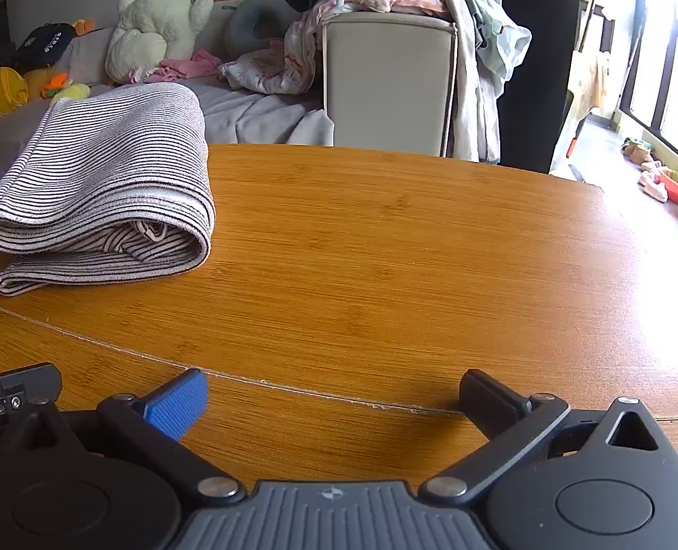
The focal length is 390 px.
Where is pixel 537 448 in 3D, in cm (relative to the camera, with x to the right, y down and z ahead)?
(4.2, 3.7, 6.9)

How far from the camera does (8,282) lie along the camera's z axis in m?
0.185

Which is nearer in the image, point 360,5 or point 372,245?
point 372,245

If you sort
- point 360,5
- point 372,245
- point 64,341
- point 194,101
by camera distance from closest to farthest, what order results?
point 64,341, point 372,245, point 194,101, point 360,5

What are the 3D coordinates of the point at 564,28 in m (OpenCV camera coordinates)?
(0.673, -0.734, 0.834)

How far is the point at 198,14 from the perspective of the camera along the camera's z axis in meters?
1.047

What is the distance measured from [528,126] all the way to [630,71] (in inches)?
115.78

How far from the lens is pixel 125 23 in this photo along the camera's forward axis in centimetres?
113.4

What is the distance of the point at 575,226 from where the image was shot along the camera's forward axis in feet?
0.850

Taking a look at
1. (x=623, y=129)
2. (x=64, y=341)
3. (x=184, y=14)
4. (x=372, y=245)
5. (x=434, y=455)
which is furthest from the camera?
(x=623, y=129)

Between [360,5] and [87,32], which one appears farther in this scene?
[87,32]

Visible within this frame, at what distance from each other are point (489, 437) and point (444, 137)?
2.191 feet

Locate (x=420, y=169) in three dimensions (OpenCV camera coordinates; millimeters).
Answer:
(71, -92, 323)

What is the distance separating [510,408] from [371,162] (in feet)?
0.895

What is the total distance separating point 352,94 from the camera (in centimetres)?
66.6

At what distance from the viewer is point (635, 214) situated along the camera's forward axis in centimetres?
144.9

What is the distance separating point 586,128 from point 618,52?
103.1 centimetres

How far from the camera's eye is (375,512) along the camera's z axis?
5.0 cm

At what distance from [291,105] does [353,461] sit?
0.759m

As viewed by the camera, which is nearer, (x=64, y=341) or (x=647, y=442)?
(x=647, y=442)

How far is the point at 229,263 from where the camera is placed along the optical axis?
0.721 ft

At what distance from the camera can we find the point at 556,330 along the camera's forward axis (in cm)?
17.9

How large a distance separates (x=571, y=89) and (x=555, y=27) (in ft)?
1.243
